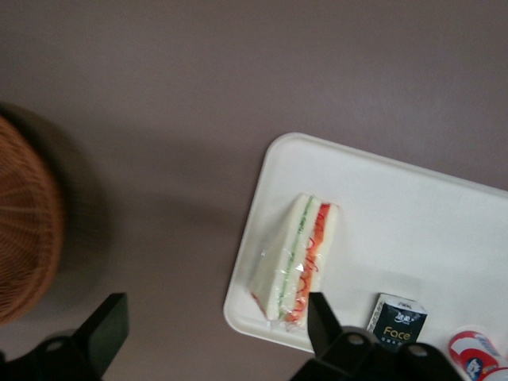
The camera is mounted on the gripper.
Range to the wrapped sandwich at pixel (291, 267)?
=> 0.310 m
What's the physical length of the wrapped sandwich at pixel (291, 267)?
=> 0.147 m
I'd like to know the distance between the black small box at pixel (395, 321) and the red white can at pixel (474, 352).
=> 0.106 m
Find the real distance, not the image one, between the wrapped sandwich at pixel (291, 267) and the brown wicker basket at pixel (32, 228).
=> 0.322 m
